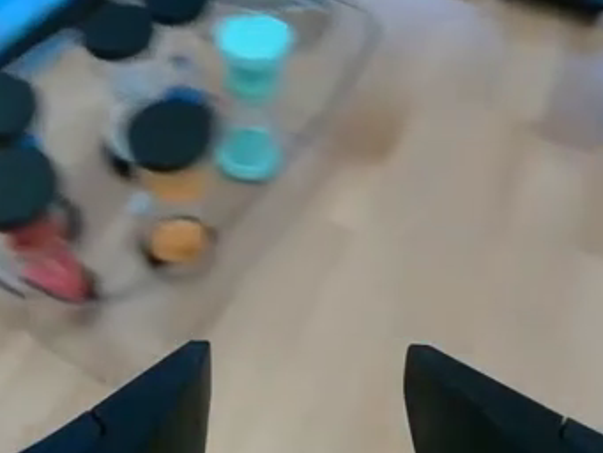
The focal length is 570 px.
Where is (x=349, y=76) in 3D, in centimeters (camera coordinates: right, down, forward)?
(3.8, -12.3, 49.0)

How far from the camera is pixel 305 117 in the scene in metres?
0.452

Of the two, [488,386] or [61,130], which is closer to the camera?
[488,386]

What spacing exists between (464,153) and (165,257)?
241mm

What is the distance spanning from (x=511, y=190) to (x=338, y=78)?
166mm

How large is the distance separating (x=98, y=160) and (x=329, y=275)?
0.183 meters

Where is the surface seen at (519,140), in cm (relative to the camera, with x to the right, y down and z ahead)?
(16.6, -6.5, 46.1)

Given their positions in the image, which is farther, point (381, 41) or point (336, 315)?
point (381, 41)

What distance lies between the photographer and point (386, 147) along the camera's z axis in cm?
44.0

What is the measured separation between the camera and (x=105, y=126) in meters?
0.421

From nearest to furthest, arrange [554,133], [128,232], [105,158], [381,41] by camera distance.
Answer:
[128,232] → [105,158] → [554,133] → [381,41]

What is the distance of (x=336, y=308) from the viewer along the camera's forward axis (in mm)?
345

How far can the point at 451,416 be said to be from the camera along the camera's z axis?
8.5 cm

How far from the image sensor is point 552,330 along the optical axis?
0.353 meters

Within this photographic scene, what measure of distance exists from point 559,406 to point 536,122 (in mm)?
241

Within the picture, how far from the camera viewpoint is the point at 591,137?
1.554 ft

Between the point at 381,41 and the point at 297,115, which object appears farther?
the point at 381,41

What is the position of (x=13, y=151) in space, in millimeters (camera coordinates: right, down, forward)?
(-133, -35, 255)

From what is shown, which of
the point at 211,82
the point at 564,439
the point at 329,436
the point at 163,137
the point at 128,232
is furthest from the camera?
the point at 211,82

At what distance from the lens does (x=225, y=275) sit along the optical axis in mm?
351

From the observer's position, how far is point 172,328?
323mm

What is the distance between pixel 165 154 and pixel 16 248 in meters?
0.083

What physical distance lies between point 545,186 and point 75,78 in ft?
1.207
